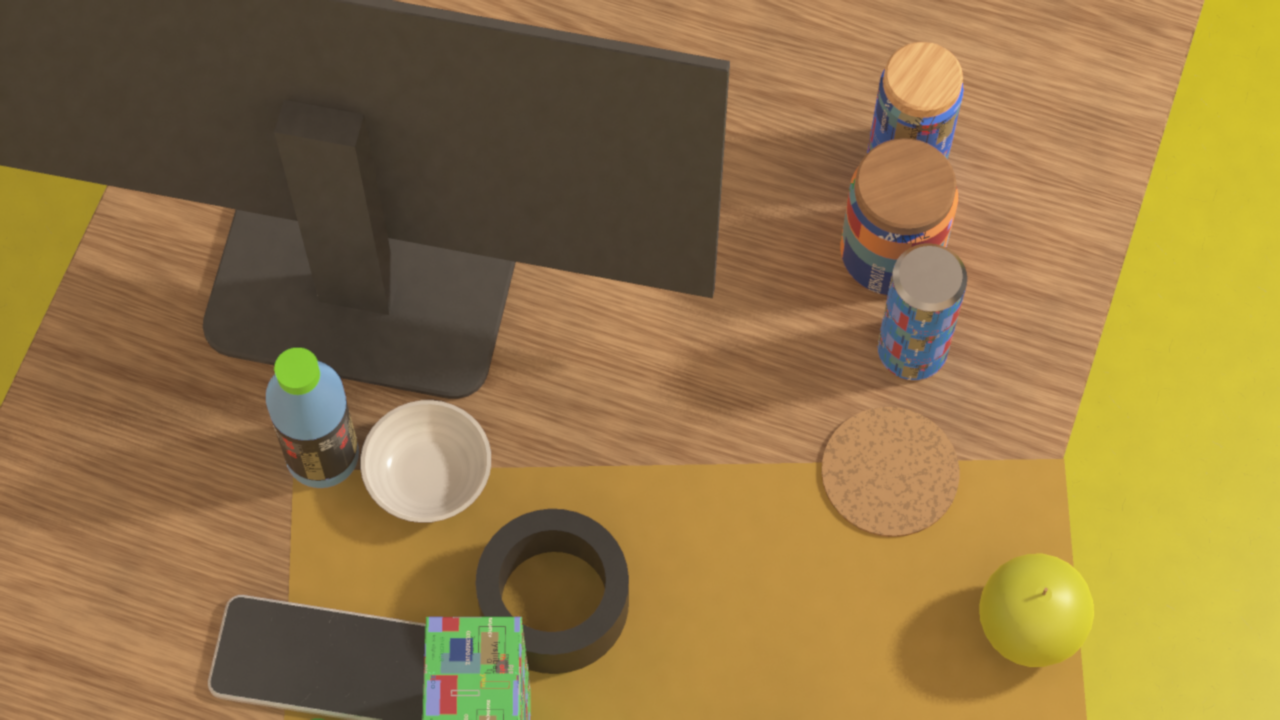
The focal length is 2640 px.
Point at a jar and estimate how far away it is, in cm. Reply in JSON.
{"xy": [918, 97], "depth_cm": 191.9}
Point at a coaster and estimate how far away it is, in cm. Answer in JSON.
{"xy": [890, 472], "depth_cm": 194.8}
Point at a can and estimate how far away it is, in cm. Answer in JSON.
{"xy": [921, 311], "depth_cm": 186.5}
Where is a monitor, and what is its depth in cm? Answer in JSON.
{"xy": [377, 162], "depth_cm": 181.8}
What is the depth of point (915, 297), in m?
1.86
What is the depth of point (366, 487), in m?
1.92
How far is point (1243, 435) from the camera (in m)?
2.77
